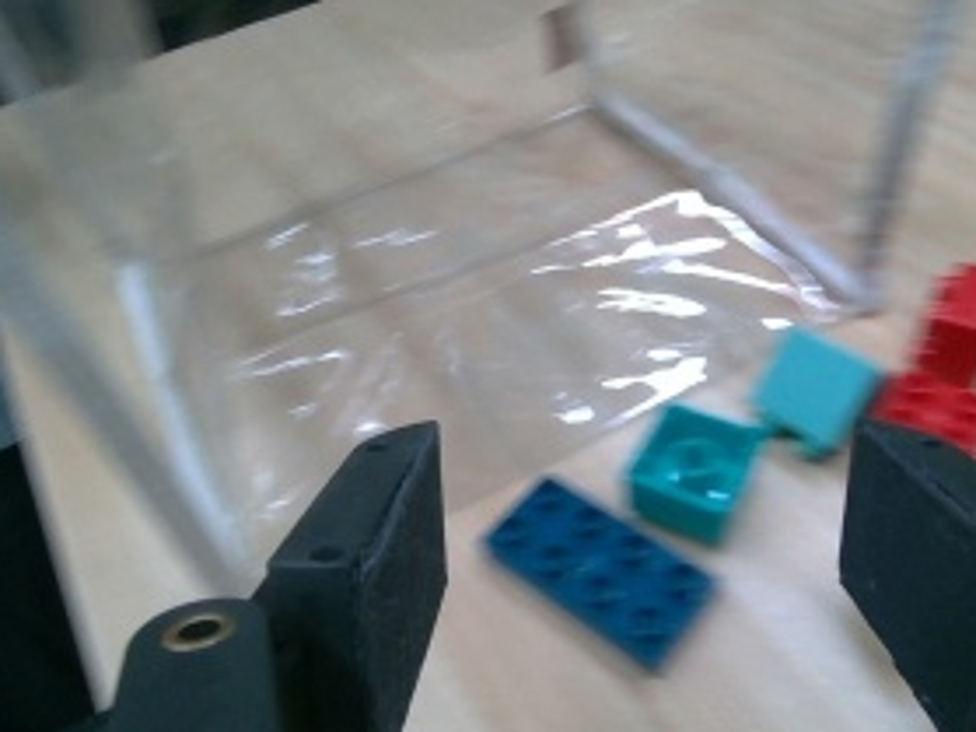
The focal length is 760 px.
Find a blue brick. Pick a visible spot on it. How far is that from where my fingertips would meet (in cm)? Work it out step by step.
Where the fingertips would meet: at (639, 465), depth ≈ 11.2 cm
Blue brick: at (627, 586), depth ≈ 20.9 cm
Forward = object depth - fingertip depth = 20.9 - 11.2 = 9.7 cm
Right of the fingertips ≈ 0.4 cm
Down from the fingertips ≈ 3.9 cm
Distance = √(forward² + right² + down²) = √(9.7² + 0.4² + 3.9²) = 10.5 cm
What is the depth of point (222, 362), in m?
0.292
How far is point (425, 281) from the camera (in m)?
0.316
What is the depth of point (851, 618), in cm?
20.9
